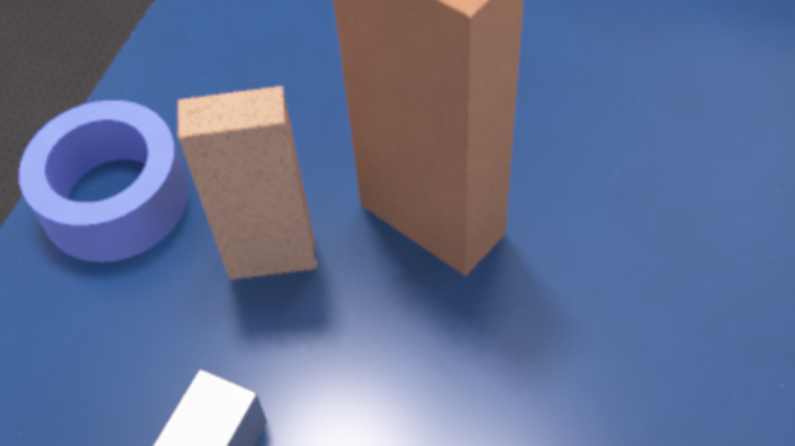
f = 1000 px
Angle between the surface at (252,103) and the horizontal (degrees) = 0
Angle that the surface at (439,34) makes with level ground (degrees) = 90
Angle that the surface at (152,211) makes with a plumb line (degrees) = 1
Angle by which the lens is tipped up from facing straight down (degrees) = 34
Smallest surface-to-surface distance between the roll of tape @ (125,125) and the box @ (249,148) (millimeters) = 46
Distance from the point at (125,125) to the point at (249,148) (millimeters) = 186
